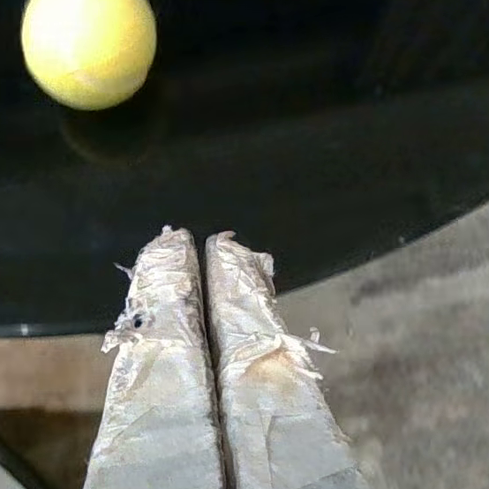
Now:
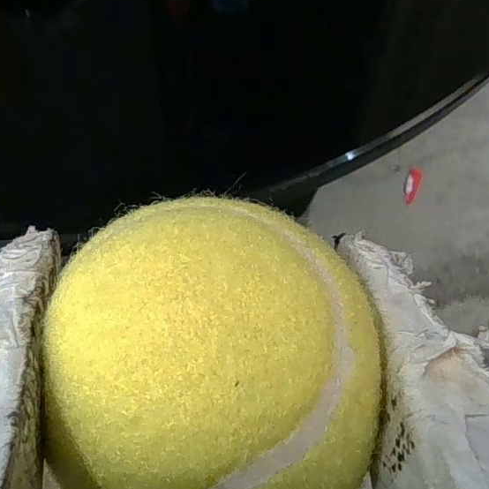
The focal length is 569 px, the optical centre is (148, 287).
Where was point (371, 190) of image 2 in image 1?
hidden
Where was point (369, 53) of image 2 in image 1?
[459, 65]
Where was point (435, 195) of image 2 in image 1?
hidden
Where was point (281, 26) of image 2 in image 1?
[346, 14]
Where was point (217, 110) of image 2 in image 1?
[259, 145]
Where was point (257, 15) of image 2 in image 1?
out of view
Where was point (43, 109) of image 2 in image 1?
[40, 131]
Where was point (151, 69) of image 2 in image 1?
[176, 74]
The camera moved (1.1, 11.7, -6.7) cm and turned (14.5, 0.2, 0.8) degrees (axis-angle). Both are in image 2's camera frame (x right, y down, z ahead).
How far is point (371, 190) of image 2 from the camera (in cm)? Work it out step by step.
Match in image 1: hidden, so can't triangulate
Depth by eye ≈ 83.9 cm
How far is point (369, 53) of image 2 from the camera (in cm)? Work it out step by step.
Match in image 1: (459, 65)
Lens distortion: small
Without the rotation = (459, 65) rotated by (-14.5, -0.2, -0.8) degrees = (435, 215)
Disparity in y = 215 - 53 = 162 px
Pixels from centre = 215 - 287 = -72 px
Depth = (focal length × move down - pixels from centre × move ahead) / disparity = (569 × 11.7 - (-72) × (-6.7)) / 162 = (6657.3 - 482.4) / 162 = 6174.9 / 162 = 38.1 cm
